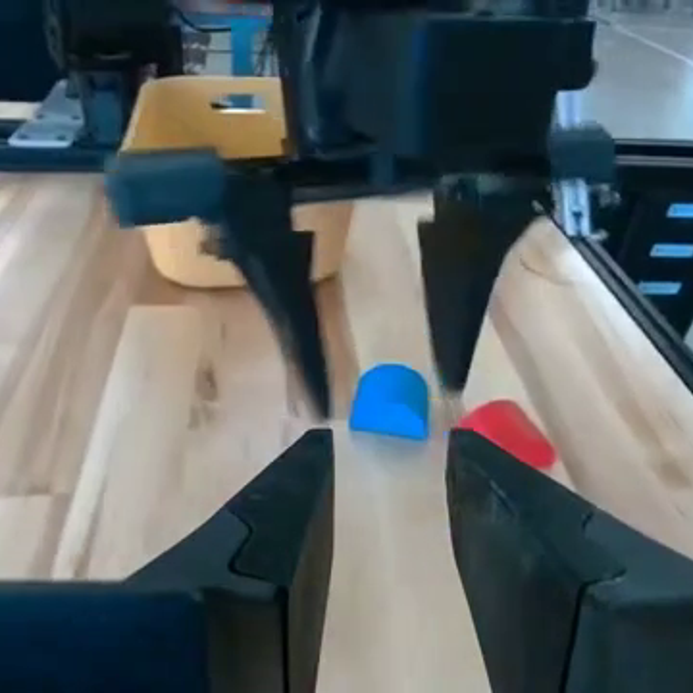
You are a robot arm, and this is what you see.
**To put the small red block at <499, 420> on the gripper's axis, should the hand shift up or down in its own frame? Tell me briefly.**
It's down in the gripper's frame.

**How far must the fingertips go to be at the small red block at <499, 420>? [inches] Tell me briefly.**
Approximately 7.4 in.

